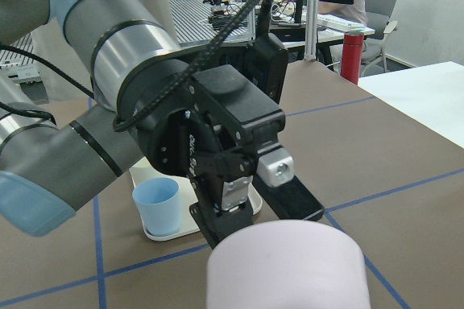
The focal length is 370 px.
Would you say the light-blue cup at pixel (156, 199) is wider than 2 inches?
yes
